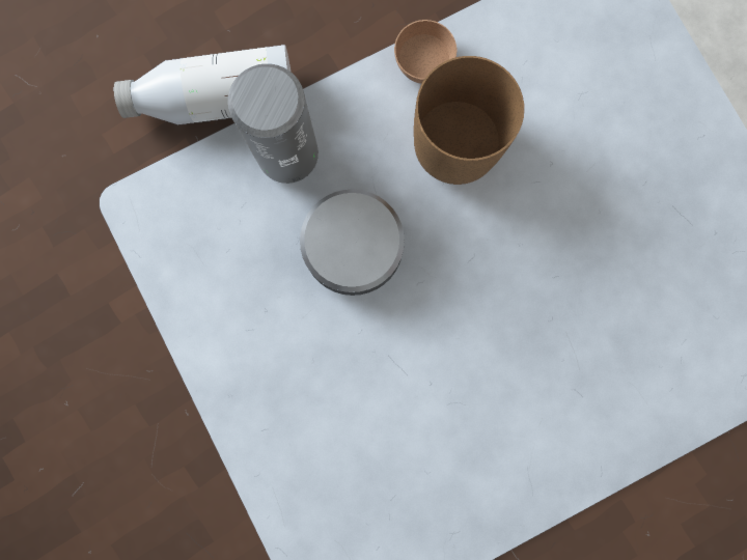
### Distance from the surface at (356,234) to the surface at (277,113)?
130 mm

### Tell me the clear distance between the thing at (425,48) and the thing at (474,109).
14 mm

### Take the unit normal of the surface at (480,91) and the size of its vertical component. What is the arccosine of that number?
87 degrees

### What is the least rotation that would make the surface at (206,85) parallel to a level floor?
18 degrees

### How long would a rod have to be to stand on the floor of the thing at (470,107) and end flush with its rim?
84 mm

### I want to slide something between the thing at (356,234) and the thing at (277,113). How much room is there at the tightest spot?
30 mm

